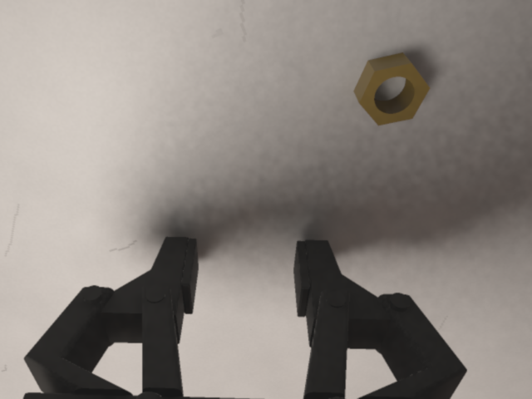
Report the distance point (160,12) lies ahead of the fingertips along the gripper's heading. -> 0.2 inches
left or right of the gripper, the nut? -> right
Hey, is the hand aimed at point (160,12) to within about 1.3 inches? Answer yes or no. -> no
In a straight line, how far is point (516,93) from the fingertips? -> 3.1 inches
